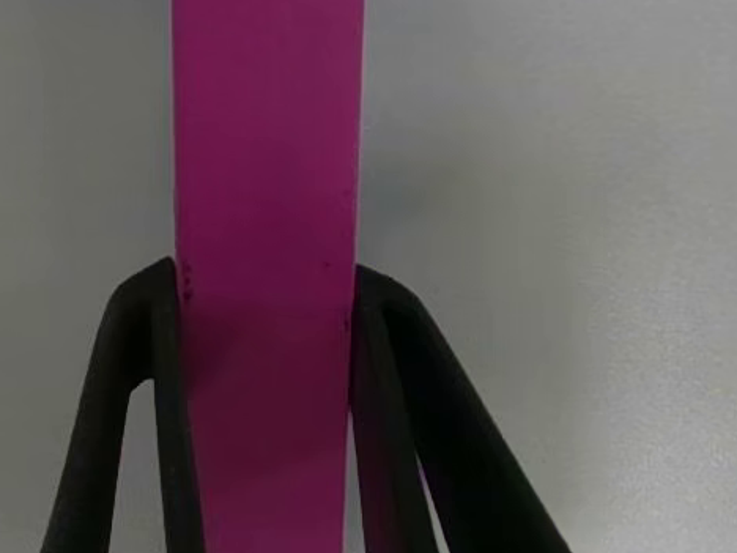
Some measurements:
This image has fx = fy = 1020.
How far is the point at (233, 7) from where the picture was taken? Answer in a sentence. Looking through the camera, the point at (233, 7) is about 10.5 centimeters away.
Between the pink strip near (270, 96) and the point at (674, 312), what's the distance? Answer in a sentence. The distance separating the pink strip near (270, 96) and the point at (674, 312) is roughly 6.5 centimeters.
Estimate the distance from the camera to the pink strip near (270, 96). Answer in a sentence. The depth of the pink strip near (270, 96) is 10.8 centimeters.
